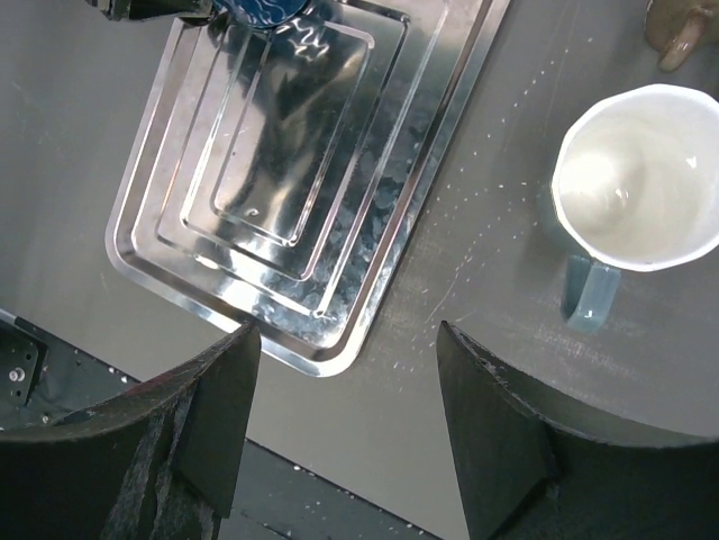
Seen from the camera, pixel <169, 367> lies at a depth of 40.0 cm.
Seen from the camera, pixel <339, 102> lies at a depth of 34.9 cm.
Of pixel <109, 24> and pixel <621, 398>, the shallower in depth is pixel <621, 398>.
Comparing how far pixel <613, 32> and pixel <198, 485> are from the camera, the farther is pixel <613, 32>.
Relative to the camera, pixel <546, 152> sits at a depth of 31.2 cm.
The real-world distance between pixel <546, 152> and pixel <109, 24> is approximately 40.2 cm.
